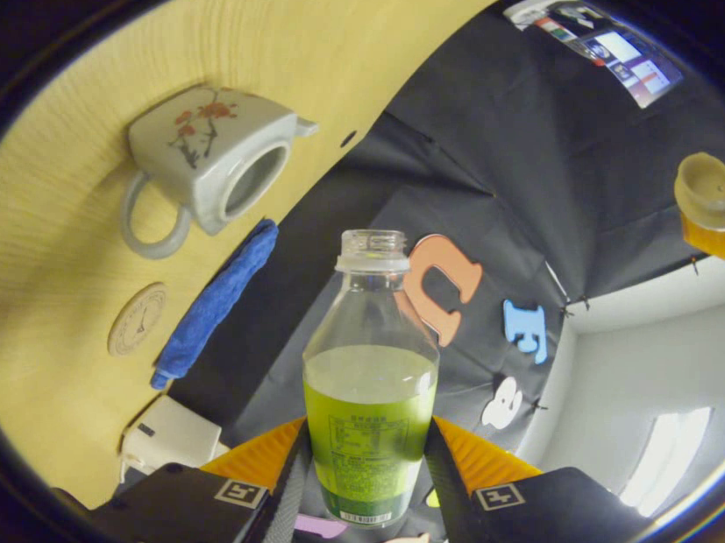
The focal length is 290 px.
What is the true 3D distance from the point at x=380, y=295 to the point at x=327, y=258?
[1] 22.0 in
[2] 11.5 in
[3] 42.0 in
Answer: 1
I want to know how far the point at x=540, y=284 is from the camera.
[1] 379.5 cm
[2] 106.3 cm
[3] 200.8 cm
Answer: 2
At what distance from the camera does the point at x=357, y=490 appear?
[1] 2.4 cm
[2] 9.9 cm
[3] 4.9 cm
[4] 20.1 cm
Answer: 2
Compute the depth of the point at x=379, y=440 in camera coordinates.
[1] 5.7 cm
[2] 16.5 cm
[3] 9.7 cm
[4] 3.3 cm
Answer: 3
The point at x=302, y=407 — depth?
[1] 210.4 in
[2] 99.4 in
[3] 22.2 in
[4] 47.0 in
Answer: 3
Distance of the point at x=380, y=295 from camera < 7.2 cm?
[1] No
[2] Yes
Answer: 1
